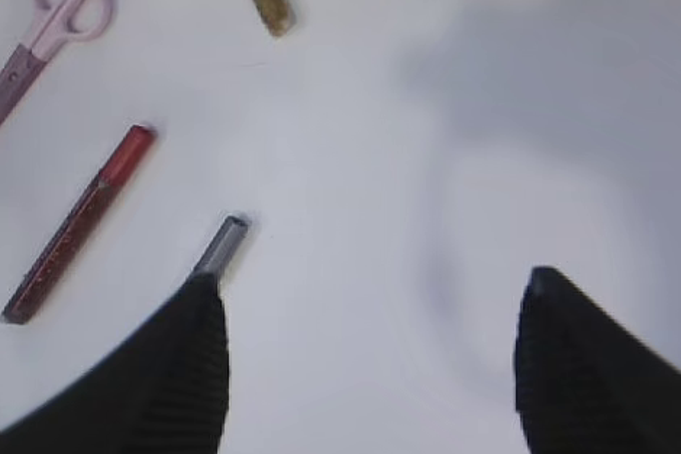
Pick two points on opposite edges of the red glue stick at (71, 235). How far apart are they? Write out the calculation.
True span ≈ 12.9 cm
Opposite edges: (11, 322), (147, 127)
Apparent span = sqrt((147 - 11)^2 + (322 - 127)^2) = 238 px
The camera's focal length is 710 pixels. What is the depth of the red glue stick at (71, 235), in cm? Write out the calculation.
Depth = focal length * true span / apparent span = 710 * 12.9 / 238 = 38.5 cm
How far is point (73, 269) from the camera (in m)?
0.388
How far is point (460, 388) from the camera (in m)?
0.323
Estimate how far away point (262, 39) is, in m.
0.366
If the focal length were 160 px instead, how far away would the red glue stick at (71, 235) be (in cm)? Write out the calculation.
Depth = focal length * true span / apparent span = 160 * 12.9 / 238 = 8.7 cm
